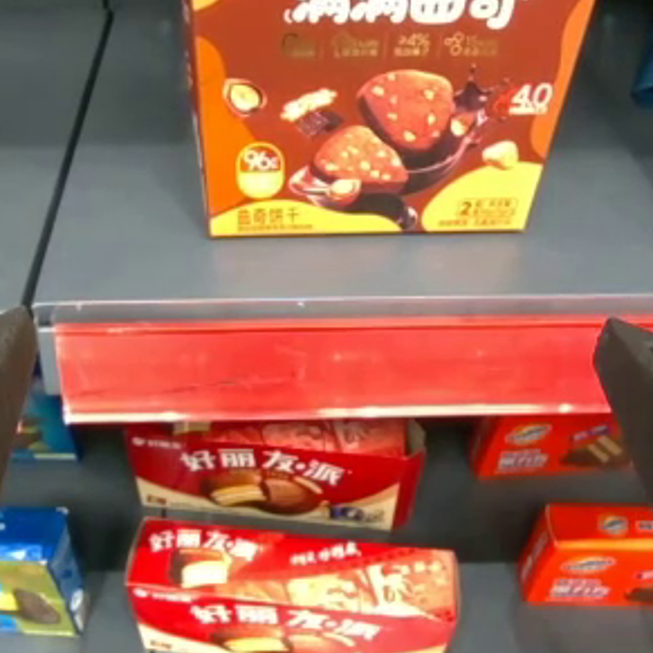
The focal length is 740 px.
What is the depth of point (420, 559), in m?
0.524
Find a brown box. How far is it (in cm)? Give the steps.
Location: (384, 63)
Endpoints: (194, 95), (564, 95)
Apparent size = 564 - 194 = 370 px
Actual size ≈ 13.4 cm
Depth = focal length × actual size / apparent size = 740 × 13.4 / 370 = 26.8 cm
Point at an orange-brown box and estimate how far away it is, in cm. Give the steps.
Location: (254, 595)
Endpoints: (126, 582), (456, 618)
Apparent size = √((456 - 126)² + (618 - 582)²) = 332 px
Actual size ≈ 23.3 cm
Depth = focal length × actual size / apparent size = 740 × 23.3 / 332 = 51.9 cm
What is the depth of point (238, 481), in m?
0.640
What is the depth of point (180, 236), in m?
0.315
